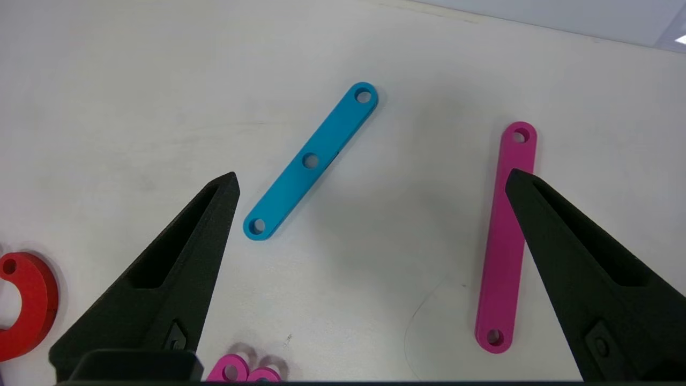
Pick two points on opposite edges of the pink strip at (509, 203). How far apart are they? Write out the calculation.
Actual size ≈ 12.8 cm
Opposite edges: (491, 352), (520, 121)
Apparent size = sqrt((520 - 491)^2 + (352 - 121)^2) = 233 px
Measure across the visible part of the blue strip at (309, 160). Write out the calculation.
Actual size ≈ 2.0 cm
Opposite edges: (298, 152), (323, 172)
Apparent size = sqrt((323 - 298)^2 + (172 - 152)^2) = 32 px
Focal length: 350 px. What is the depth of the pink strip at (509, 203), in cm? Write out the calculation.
Depth = focal length * actual size / apparent size = 350 * 12.8 / 233 = 19.2 cm
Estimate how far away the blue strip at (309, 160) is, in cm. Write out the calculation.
Depth = focal length * actual size / apparent size = 350 * 2.0 / 32 = 21.9 cm
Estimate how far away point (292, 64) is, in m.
0.228
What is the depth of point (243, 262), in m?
0.213
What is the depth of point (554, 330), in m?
0.189
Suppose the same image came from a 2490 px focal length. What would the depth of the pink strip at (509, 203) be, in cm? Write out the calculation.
Depth = focal length * actual size / apparent size = 2490 * 12.8 / 233 = 136.8 cm
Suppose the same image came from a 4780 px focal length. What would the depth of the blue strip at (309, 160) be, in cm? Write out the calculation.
Depth = focal length * actual size / apparent size = 4780 * 2.0 / 32 = 298.8 cm
